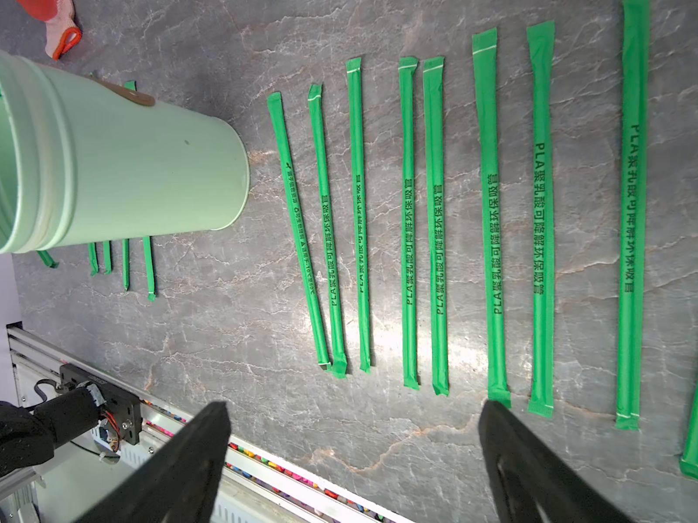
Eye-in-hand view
camera to pixel (x=11, y=118) distance pls
I need it in centimeters. Answer in JSON.

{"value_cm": 14.1}

Is pixel (x=88, y=406) nearer than 20 centimeters to the camera or not? Answer in JSON.

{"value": false}

Quick one: depth of pixel (x=692, y=218) in centimeters? Answer in JSON.

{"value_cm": 16.0}

Which object, pixel (x=257, y=447) or pixel (x=433, y=79), has more distance to the camera? Answer in JSON.

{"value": "pixel (x=257, y=447)"}

distance from pixel (x=88, y=406) to pixel (x=11, y=118) in centimeters? Answer in JSON.

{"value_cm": 44.7}

what depth is pixel (x=455, y=487) at
I need it in centimeters. Answer in JSON.

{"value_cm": 24.3}

